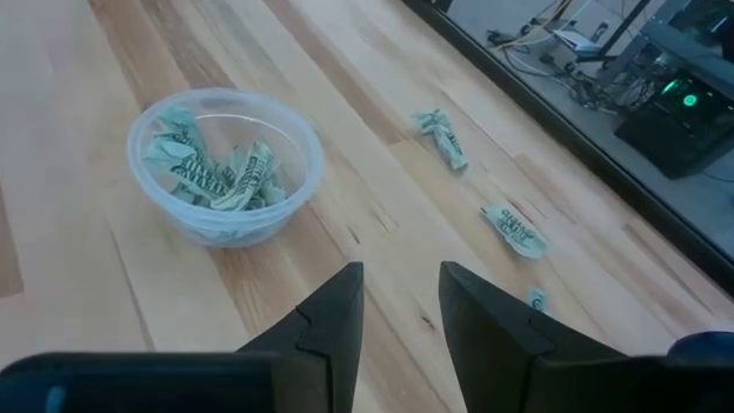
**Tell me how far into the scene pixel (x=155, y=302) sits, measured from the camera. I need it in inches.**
8.2 inches

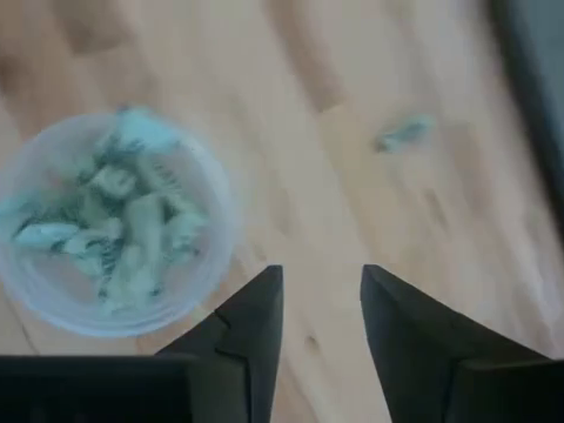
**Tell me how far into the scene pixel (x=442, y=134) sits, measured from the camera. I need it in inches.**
13.2 inches

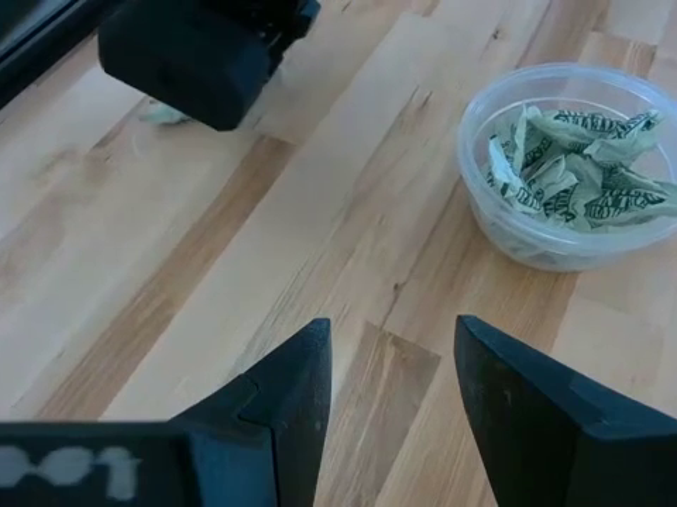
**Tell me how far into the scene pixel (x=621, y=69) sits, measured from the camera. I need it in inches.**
11.4 inches

